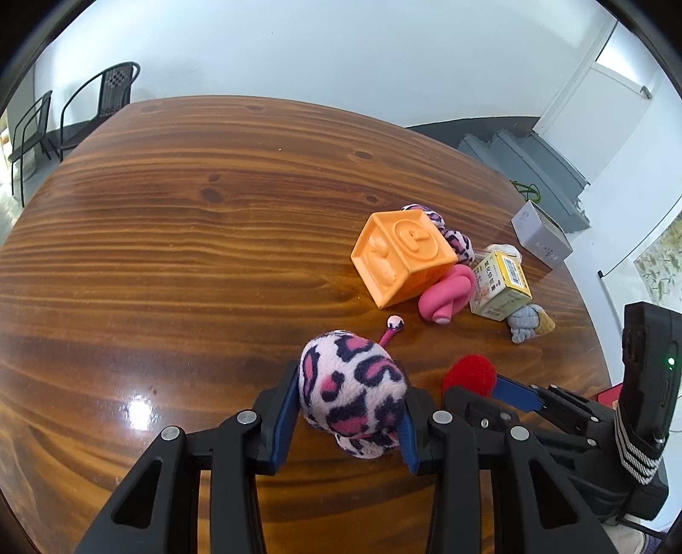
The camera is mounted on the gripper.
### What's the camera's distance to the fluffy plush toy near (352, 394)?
About 8.3 cm

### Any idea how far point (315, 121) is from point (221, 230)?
About 30.5 cm

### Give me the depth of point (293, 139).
About 31.4 cm

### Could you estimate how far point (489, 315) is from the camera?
About 23.9 cm

